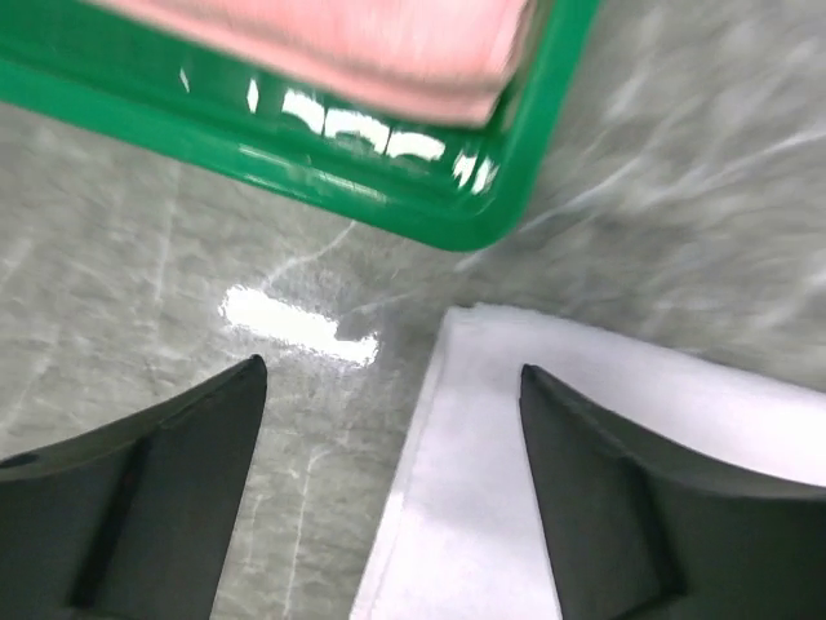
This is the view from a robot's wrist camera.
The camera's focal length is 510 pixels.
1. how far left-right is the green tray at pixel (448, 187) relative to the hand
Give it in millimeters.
Right 19 mm
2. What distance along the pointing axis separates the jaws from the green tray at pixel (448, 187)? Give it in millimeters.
82 mm
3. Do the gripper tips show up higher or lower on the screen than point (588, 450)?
Higher
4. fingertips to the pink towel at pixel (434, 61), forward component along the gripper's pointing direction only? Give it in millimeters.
80 mm
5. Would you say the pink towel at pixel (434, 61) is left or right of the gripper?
Right
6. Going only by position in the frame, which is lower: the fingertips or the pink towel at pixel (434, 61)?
The fingertips
